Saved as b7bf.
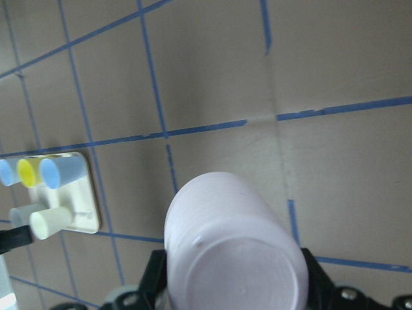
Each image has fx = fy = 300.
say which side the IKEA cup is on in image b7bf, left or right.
left

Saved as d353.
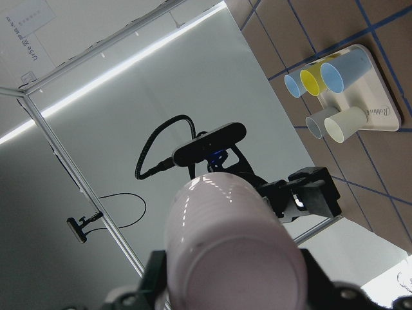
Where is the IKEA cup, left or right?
right

